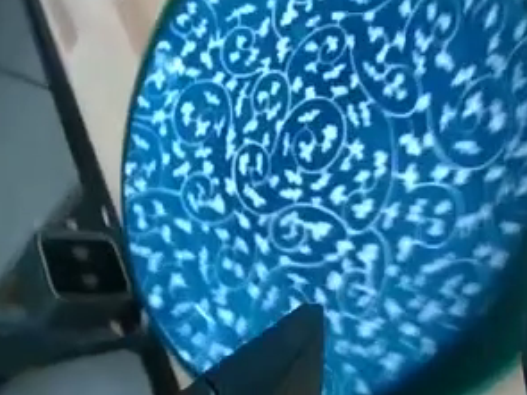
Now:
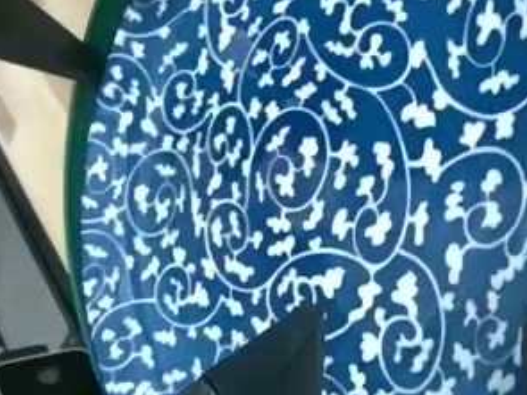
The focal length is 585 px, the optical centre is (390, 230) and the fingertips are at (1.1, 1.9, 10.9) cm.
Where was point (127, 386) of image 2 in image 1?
[146, 251]
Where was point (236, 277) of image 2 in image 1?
[250, 202]
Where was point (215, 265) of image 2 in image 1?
[236, 186]
